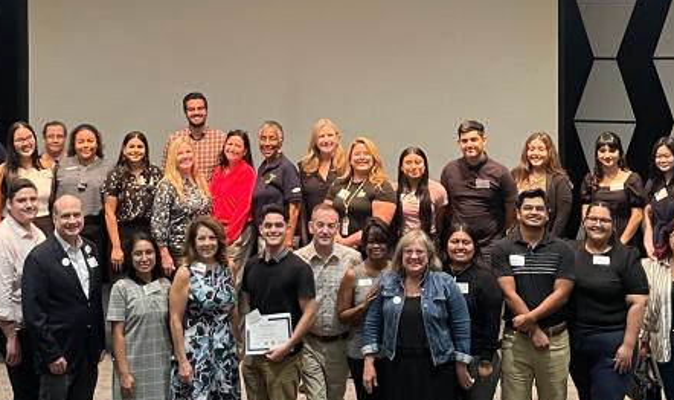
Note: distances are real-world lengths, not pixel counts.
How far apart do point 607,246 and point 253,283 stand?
1.71 m

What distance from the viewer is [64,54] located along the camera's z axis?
40.3 feet

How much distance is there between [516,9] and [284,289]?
18.3 feet

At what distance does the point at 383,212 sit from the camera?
8.63m

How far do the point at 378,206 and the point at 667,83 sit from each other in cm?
603

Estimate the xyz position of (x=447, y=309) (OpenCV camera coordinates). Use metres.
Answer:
(0.53, 0.52, 7.40)

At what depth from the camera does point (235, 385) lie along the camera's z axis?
7.63 meters

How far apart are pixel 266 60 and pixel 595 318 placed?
5641mm

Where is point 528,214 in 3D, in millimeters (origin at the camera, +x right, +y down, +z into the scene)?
(910, 69, 7338)

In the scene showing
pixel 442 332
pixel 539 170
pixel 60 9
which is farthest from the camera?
pixel 60 9

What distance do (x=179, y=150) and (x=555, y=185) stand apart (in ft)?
7.05

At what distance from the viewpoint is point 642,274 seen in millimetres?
7300

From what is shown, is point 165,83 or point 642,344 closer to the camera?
point 642,344

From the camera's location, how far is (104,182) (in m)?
8.69

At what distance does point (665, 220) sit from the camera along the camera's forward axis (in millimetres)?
8759

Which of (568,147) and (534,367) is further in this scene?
(568,147)

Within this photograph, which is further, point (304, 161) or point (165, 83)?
point (165, 83)

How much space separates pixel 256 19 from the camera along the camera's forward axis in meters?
12.4

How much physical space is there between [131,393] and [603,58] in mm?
7866

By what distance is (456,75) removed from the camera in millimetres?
12362

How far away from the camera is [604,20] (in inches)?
557

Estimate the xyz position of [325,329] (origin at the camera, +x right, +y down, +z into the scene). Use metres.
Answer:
(-0.06, 0.64, 7.65)

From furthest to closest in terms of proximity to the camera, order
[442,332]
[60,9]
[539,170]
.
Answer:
[60,9] → [539,170] → [442,332]
